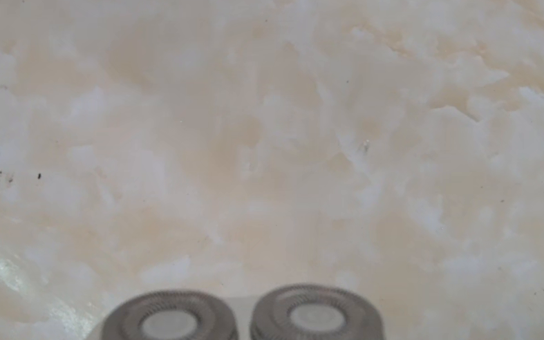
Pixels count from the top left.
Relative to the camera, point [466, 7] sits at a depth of 247mm.
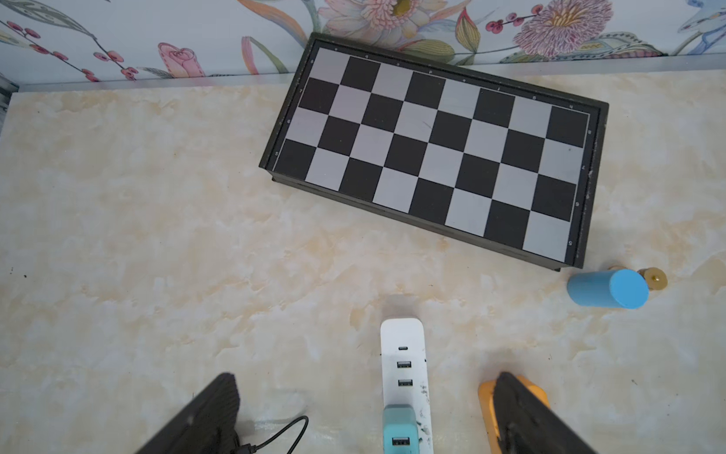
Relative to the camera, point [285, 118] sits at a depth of 310mm.
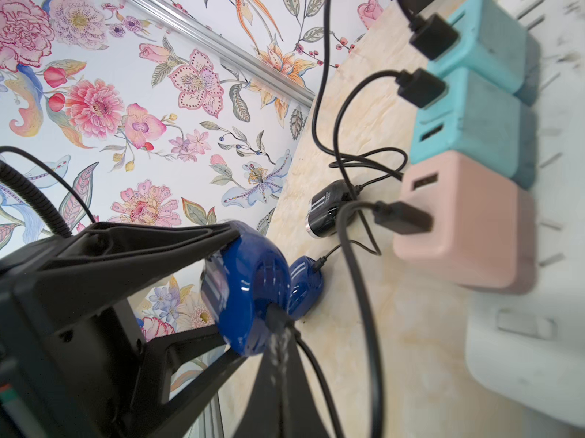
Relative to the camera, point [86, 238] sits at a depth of 106mm.
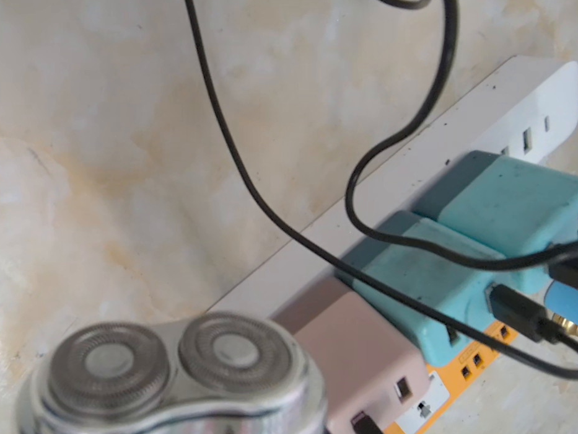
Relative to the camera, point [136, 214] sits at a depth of 151mm.
